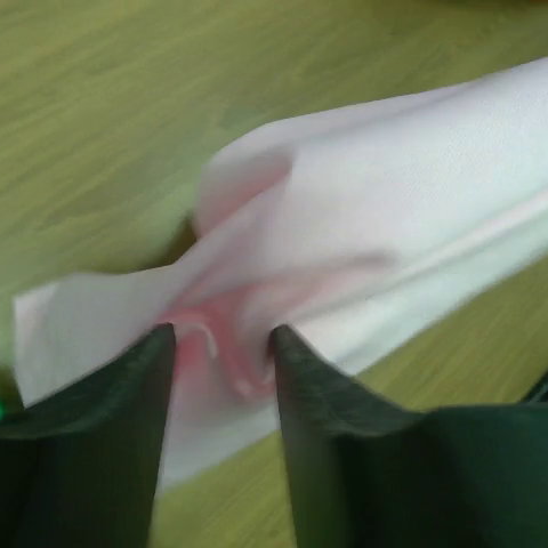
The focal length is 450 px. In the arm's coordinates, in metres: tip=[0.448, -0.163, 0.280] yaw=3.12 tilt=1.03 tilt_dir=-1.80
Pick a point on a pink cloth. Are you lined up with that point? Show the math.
Pink cloth: pixel (349, 223)
Spot straight below the gripper: (142, 328)
Error right in the picture ≈ 0.041 m
Error up in the picture ≈ 0.035 m
Picture right, in the arm's axes = (cos(yaw), sin(yaw)) = (cos(3.12), sin(3.12)) = (-1.000, 0.022)
Picture up, in the arm's axes = (-sin(yaw), cos(yaw)) = (-0.022, -1.000)
Move = error right · picture right + error up · picture up = 0.041 · (-1.000, 0.022) + 0.035 · (-0.022, -1.000) = (-0.042, -0.034) m
Target = tip + move = (0.448, -0.163) + (-0.042, -0.034) = (0.406, -0.197) m
Distance to move = √((-0.042)² + (-0.034)²) = 0.054 m
Lined up (within 0.02 m)? 0.054 ≥ 0.02, so no
